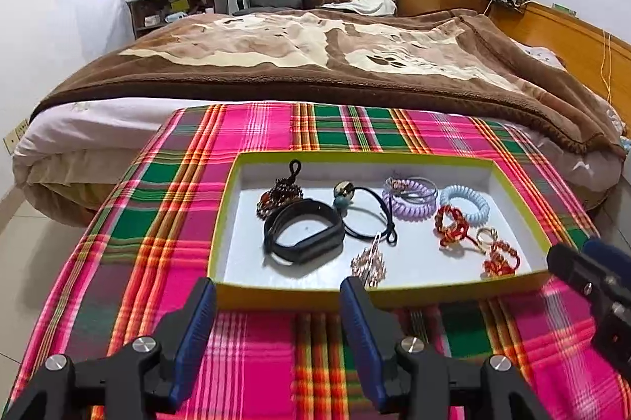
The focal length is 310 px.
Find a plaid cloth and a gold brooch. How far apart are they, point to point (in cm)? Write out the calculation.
Plaid cloth: pixel (261, 387), depth: about 16.4 cm
Gold brooch: pixel (370, 261), depth: about 22.6 cm
Gap in the image plane: about 10.4 cm
Depth gap = 22.6 - 16.4 = 6.2 cm
Total distance = sqrt(gap in the image plane^2 + depth gap^2) = sqrt(10.4^2 + 6.2^2) = 12.1 cm
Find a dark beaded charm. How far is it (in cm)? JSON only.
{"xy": [279, 196], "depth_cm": 27.0}
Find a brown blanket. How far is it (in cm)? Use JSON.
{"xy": [332, 59], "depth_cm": 79.7}
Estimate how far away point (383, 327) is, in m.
0.085
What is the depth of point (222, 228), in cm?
23.4
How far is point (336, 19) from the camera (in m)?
1.503
